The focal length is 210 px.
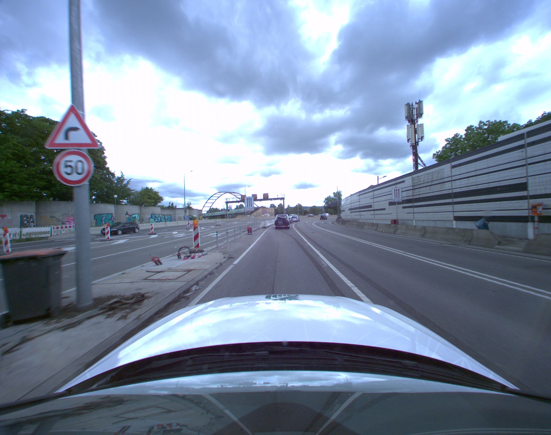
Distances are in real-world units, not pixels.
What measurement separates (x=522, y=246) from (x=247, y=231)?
20.2m

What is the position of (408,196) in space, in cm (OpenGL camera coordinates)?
(1125, 169, -1803)

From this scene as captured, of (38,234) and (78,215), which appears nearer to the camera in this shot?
(38,234)

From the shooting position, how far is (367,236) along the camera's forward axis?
15.8 meters

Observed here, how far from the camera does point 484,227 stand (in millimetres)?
10715

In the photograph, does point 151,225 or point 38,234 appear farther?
point 151,225

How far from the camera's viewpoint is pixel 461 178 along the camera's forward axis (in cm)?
1261

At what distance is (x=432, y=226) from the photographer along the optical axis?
534 inches

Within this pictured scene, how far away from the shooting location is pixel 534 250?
25.8ft

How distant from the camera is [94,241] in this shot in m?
17.0

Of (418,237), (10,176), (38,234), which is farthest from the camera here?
(10,176)

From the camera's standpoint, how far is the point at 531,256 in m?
7.47

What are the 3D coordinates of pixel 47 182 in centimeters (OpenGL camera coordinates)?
(-2769, 400, -2457)

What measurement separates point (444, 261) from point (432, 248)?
3166 millimetres

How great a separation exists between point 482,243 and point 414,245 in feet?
9.28

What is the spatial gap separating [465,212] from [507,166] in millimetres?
3251

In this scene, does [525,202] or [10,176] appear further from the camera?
[10,176]

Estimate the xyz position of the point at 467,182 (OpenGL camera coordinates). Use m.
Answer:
(11.14, 1.95, -12.21)

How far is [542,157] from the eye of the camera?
28.5 ft

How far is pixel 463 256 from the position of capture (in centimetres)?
769

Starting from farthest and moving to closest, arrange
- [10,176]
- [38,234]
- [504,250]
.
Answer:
[10,176] → [38,234] → [504,250]

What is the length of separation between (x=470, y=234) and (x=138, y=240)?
22.0m

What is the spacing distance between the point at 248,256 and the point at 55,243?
64.0 ft
